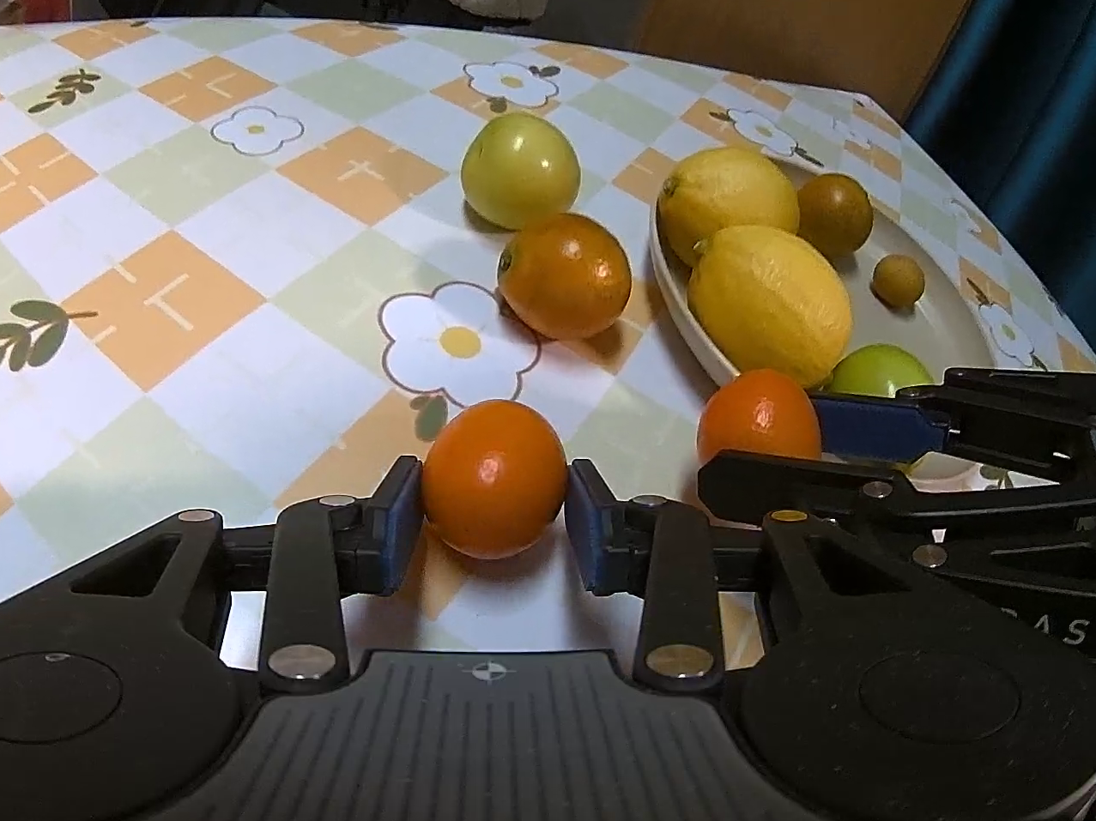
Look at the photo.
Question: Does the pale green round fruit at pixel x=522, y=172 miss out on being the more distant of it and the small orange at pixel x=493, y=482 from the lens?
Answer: no

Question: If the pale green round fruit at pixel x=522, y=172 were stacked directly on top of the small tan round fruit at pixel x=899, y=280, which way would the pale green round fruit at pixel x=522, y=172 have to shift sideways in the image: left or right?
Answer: right

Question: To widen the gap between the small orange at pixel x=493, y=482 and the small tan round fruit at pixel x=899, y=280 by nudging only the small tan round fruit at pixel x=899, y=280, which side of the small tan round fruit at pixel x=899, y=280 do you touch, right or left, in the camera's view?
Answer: left

